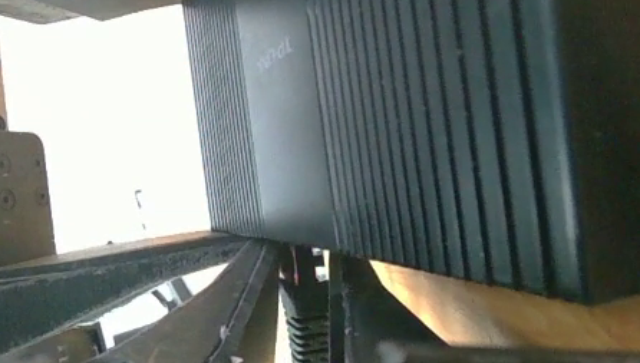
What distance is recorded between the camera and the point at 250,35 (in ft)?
0.386

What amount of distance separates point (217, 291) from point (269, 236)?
29mm

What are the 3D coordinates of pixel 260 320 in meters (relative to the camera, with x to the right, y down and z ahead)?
(-0.010, 0.024, 0.109)

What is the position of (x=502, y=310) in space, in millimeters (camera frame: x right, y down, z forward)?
(33, 23, 111)

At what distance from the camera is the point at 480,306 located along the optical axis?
118 mm

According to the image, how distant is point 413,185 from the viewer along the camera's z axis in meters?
0.073

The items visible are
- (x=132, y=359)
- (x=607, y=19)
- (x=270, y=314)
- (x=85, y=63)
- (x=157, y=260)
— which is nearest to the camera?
(x=607, y=19)

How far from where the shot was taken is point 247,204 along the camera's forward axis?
5.41 inches

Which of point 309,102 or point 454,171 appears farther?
point 309,102

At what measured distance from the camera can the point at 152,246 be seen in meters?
0.148

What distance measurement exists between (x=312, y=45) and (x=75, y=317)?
0.283 feet

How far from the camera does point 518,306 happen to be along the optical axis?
0.349ft

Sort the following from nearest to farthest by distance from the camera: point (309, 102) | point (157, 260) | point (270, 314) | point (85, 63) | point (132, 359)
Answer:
point (132, 359)
point (309, 102)
point (270, 314)
point (157, 260)
point (85, 63)

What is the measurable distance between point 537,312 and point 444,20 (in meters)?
0.060

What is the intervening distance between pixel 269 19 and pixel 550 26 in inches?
2.61

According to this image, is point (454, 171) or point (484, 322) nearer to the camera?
point (454, 171)

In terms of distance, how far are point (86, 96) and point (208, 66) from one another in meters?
0.591

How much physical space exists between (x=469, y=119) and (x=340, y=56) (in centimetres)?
2.9

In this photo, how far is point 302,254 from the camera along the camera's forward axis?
0.449 feet

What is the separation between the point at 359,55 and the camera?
3.16 inches

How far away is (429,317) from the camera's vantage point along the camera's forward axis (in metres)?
0.137

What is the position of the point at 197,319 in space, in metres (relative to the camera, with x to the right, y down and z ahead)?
(-0.018, 0.020, 0.090)

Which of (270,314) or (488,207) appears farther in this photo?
(270,314)
